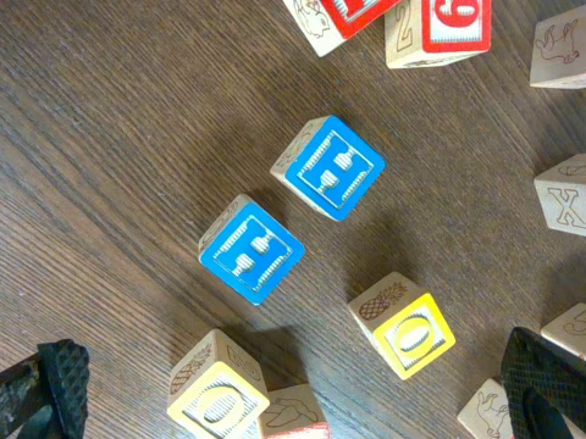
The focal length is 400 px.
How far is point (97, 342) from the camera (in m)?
0.174
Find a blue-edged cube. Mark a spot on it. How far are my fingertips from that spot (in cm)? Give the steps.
Where the fingertips would meet: pixel (278, 360), depth ≈ 9.5 cm
Blue-edged cube: pixel (329, 166), depth ≈ 15.0 cm
Forward = object depth - fingertip depth = 15.0 - 9.5 = 5.5 cm
Right of the fingertips ≈ 1.8 cm
Down from the fingertips ≈ -5.4 cm
Total distance = √(forward² + right² + down²) = √(5.5² + 1.8² + (-5.4)²) = 7.9 cm
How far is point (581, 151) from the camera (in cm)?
20.7
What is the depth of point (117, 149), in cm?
16.2
